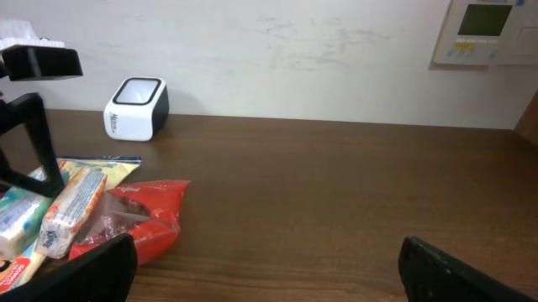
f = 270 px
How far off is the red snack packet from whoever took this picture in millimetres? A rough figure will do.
About 297 mm.
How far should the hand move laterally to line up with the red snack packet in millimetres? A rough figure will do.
Left 143 mm.
